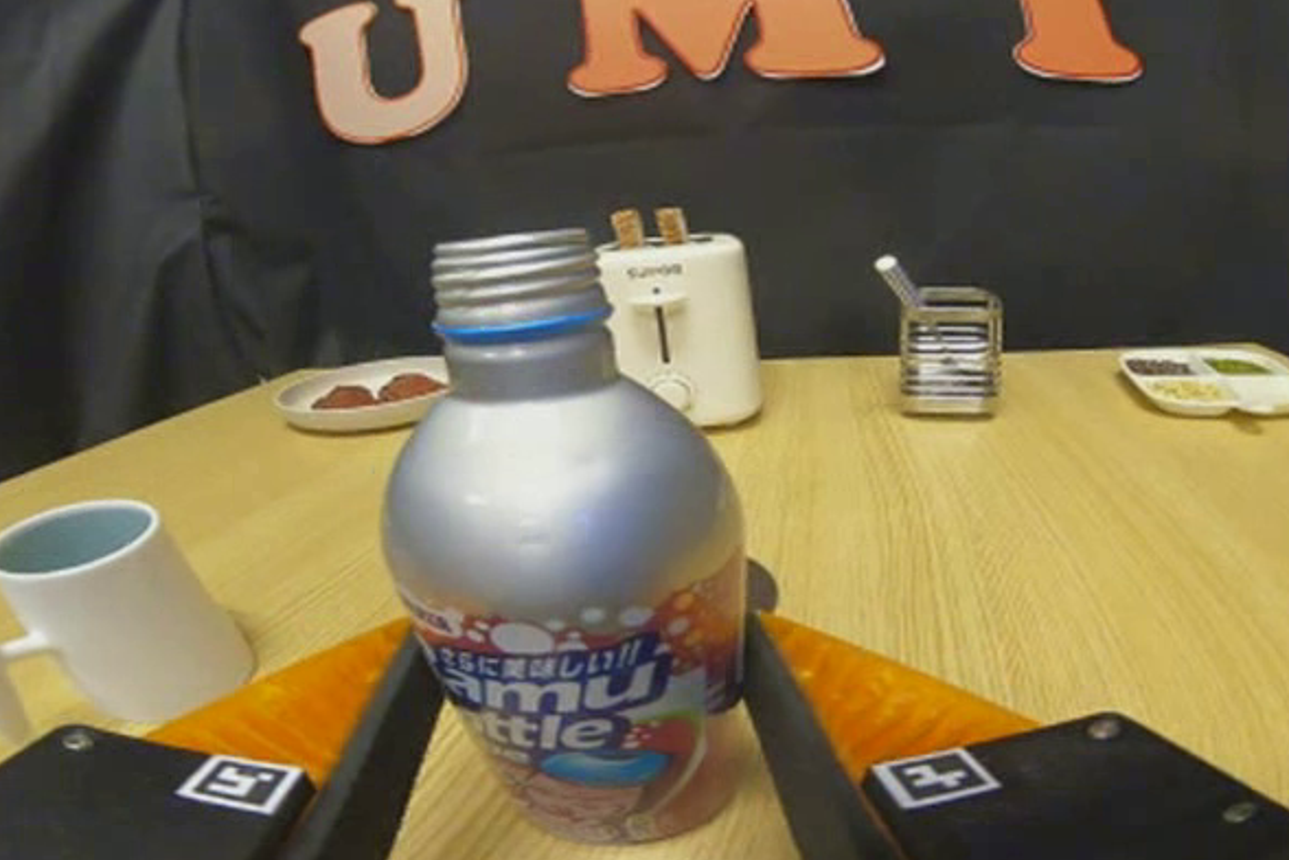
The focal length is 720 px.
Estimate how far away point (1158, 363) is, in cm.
48.2
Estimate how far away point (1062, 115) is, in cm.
61.0
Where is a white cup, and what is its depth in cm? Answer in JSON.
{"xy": [112, 610], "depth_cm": 19.9}
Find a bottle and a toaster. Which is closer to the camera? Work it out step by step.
Bottle: at (566, 549), depth ≈ 10.4 cm
Toaster: at (685, 323), depth ≈ 52.0 cm
Comparison: 10.4 < 52.0
Answer: bottle
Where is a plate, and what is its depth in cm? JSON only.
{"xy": [310, 417], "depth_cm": 62.0}
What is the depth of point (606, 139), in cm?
81.1
